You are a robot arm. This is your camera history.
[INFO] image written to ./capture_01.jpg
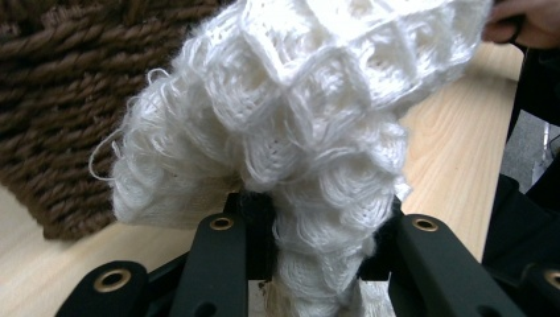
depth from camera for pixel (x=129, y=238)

161 mm.

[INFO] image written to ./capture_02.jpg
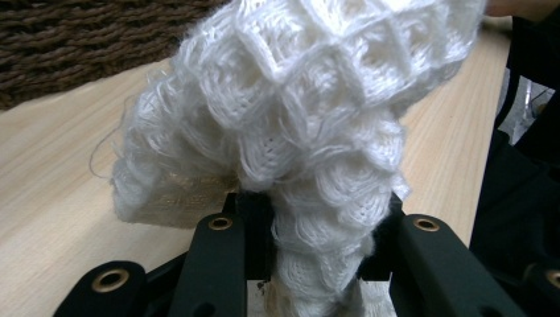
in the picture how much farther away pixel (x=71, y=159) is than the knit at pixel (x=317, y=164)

86 mm.

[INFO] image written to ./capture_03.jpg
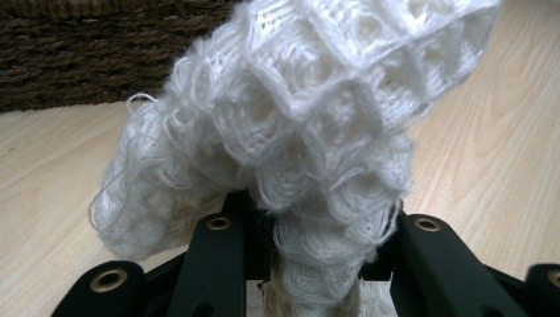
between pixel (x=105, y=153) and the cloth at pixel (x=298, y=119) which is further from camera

Pixel (x=105, y=153).

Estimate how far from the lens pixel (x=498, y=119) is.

202 mm.

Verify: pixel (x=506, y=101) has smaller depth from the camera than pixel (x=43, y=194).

No.

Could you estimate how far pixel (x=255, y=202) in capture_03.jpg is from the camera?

68 mm.

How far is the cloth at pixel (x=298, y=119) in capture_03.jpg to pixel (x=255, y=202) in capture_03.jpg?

24 mm.

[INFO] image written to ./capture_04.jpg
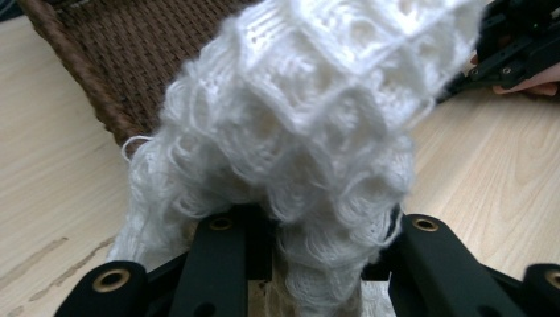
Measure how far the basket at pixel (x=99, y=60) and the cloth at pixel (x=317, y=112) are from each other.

326 mm.

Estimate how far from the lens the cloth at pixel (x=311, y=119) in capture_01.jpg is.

58 mm.

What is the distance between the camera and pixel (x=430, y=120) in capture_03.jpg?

197 mm.

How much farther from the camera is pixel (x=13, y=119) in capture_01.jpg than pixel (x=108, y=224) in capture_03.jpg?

32 mm.

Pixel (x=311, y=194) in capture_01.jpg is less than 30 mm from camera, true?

No.

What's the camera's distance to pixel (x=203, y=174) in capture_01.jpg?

77 mm.

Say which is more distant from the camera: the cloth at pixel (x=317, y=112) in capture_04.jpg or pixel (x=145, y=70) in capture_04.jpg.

Pixel (x=145, y=70) in capture_04.jpg.

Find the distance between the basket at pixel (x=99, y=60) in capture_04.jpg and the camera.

297 mm.

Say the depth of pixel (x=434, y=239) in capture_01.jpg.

67 mm.

